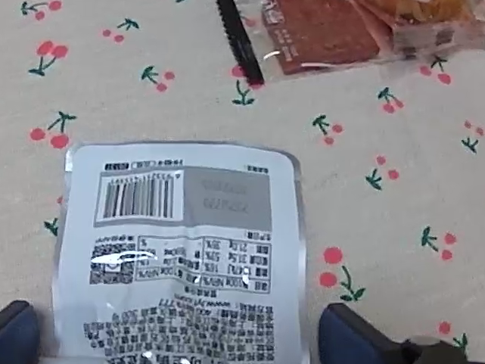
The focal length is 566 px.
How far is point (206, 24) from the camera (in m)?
0.221
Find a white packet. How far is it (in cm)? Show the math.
Position in the image: (178, 298)
Opposite edges: (51, 307), (306, 307)
Apparent size = 306 − 51 = 255 px
True size ≈ 7.5 cm
Depth = focal length × true size ÷ apparent size = 566 × 7.5 ÷ 255 = 16.6 cm
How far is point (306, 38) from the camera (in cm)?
21.2
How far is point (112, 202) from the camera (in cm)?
17.9
